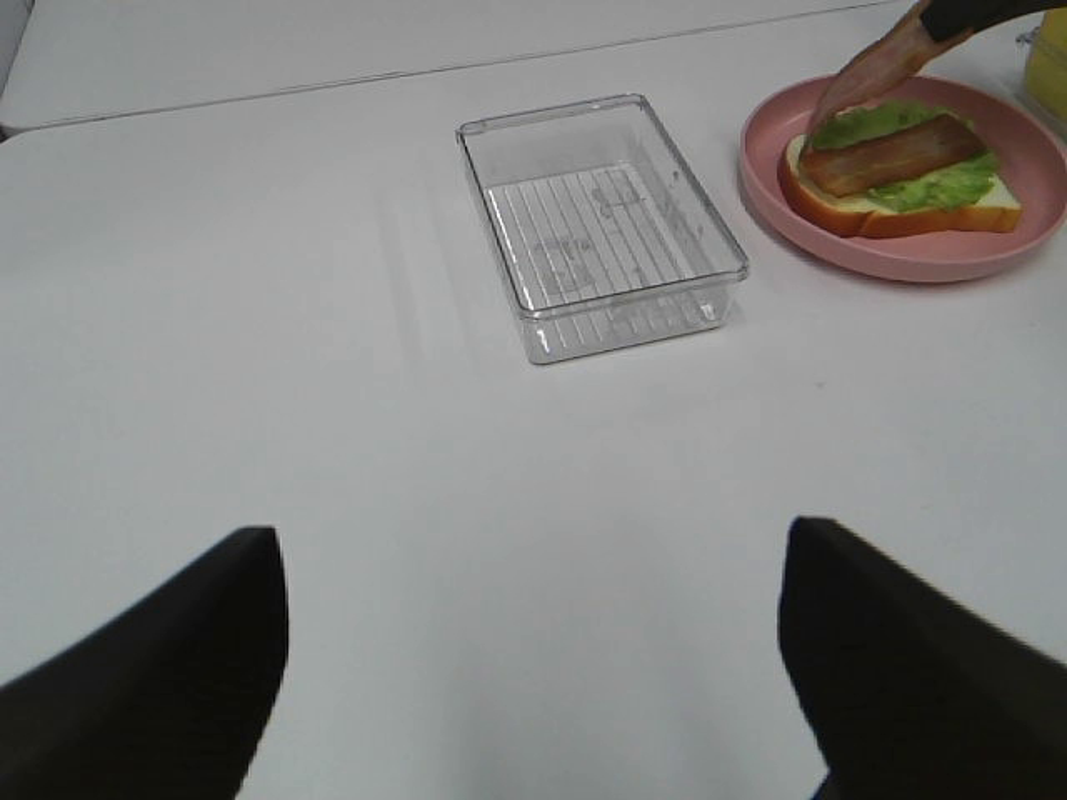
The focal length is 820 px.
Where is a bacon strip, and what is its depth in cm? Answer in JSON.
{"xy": [936, 142], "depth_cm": 55.1}
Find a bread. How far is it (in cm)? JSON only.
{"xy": [854, 215], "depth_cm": 52.5}
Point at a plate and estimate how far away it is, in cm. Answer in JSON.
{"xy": [946, 257], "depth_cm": 52.0}
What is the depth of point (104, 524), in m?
0.413
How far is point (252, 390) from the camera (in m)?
0.469
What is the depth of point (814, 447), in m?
0.434
